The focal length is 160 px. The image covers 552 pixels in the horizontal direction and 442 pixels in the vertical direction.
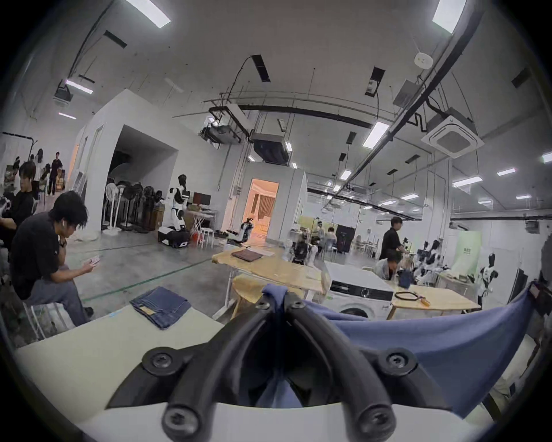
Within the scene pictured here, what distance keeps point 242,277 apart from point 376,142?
3.962m

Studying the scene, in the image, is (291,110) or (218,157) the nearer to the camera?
(291,110)

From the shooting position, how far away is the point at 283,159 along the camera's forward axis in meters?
5.673

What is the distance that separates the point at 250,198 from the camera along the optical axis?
21.445ft

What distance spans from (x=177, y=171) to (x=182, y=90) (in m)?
3.981

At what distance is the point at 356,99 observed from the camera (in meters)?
3.780

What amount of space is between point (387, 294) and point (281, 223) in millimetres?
5254

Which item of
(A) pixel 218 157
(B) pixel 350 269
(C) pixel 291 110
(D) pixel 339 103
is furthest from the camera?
(A) pixel 218 157

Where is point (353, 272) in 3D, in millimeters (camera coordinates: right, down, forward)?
(753, 496, 1444)

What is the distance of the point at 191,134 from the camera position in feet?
13.618

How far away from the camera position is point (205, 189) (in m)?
5.404

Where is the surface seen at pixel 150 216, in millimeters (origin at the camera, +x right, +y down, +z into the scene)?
(-3390, -137, 3573)

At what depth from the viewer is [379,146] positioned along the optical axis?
11.407ft

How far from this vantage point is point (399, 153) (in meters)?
5.648

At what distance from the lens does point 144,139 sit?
10.015 feet

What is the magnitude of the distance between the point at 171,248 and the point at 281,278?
2774 mm

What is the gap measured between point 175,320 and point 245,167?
6255 millimetres

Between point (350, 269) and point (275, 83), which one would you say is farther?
point (275, 83)

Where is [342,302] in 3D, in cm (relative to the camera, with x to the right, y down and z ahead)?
(51.1, 62.2, 110.1)

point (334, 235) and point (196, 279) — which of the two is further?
point (334, 235)

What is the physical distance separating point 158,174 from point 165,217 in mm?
1354

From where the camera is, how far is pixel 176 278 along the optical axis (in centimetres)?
194.9

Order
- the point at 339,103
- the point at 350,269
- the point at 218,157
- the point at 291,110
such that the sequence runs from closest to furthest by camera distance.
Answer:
the point at 350,269 → the point at 291,110 → the point at 339,103 → the point at 218,157
